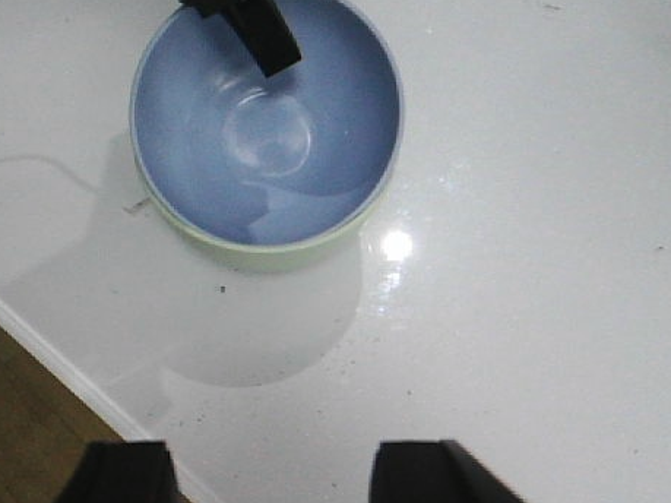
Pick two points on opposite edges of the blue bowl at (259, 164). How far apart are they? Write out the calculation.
Actual size ≈ 13.3 cm
Edge pixels: (139, 166), (396, 74)
Size in the image = √((396 − 139)² + (166 − 74)²) = 273 px
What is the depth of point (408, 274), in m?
0.395
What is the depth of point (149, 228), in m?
0.412
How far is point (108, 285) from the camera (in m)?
0.395
